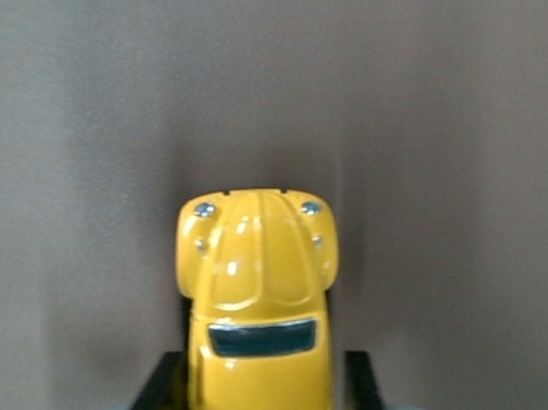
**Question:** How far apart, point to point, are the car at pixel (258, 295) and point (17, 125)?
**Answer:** approximately 0.086 meters

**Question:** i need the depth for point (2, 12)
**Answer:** approximately 0.152 meters

